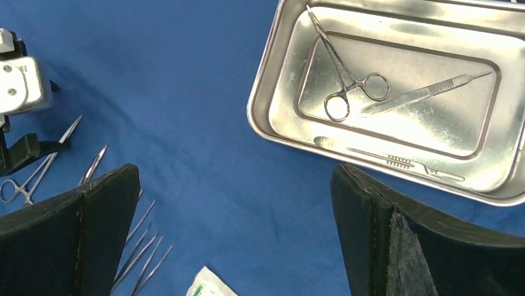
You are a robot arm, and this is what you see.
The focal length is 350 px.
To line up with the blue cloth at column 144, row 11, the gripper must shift left.
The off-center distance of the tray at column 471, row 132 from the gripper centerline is 8.1 in right.
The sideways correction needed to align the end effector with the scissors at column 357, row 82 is 4.5 in right.
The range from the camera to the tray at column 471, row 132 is 12.1 in.
